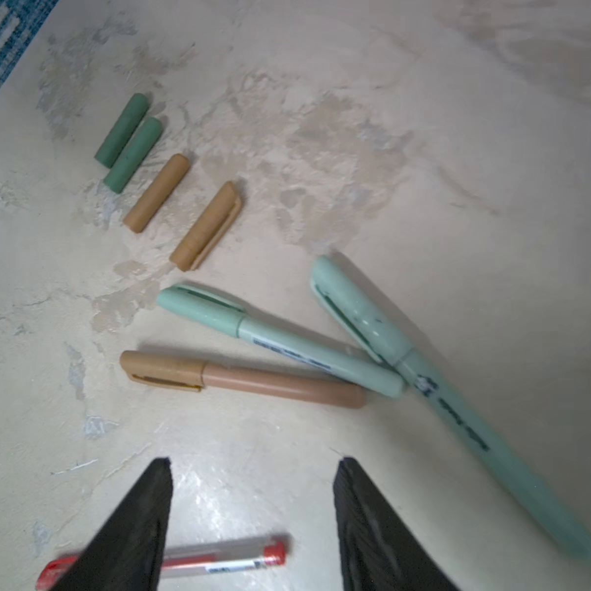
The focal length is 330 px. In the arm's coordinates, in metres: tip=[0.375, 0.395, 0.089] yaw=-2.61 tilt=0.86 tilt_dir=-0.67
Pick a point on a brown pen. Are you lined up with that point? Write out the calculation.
Brown pen: at (277, 383)
Spot straight below the gripper: (308, 452)
Error right in the picture ~ -0.011 m
Error up in the picture ~ 0.030 m
Picture right, in the arm's axes = (cos(yaw), sin(yaw)) = (cos(-2.61), sin(-2.61)) = (-0.862, -0.507)
Picture up, in the arm's axes = (-sin(yaw), cos(yaw)) = (0.507, -0.862)
Move = error right * picture right + error up * picture up = -0.011 * (-0.862, -0.507) + 0.030 * (0.507, -0.862) = (0.025, -0.020) m
Target = tip + move = (0.375, 0.395) + (0.025, -0.020) = (0.400, 0.375) m
Distance to move = sqrt(0.025**2 + (-0.020)**2) = 0.032 m
Lined up (within 0.02 m)? 0.032 >= 0.02, so no
